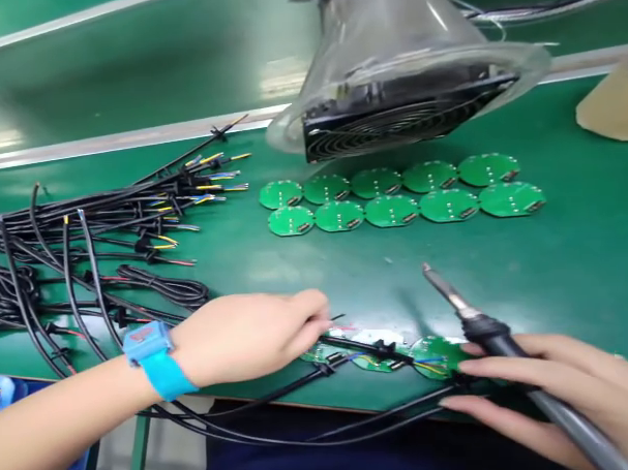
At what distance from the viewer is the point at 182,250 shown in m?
0.33

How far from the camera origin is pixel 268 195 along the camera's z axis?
1.191 ft

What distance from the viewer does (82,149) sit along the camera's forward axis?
0.43 m

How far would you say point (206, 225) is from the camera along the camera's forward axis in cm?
34.7

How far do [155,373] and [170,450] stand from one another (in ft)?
3.49

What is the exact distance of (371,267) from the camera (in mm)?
315

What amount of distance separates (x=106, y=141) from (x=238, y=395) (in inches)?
18.26

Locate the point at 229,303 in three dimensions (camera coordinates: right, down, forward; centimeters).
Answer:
(-5.2, 5.7, 20.1)

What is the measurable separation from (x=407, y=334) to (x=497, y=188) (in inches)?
7.39

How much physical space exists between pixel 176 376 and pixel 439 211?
28.7 centimetres

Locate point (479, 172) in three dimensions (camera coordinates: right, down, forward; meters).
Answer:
(0.136, -0.067, 0.367)

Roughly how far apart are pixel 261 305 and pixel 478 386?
0.542 feet

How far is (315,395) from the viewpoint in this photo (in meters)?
0.25

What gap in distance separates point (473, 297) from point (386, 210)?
0.12m

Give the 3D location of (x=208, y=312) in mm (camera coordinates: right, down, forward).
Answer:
(-65, 64, 195)

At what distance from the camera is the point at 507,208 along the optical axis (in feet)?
1.13

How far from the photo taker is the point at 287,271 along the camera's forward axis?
12.32 inches

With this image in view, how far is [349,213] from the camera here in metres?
0.35
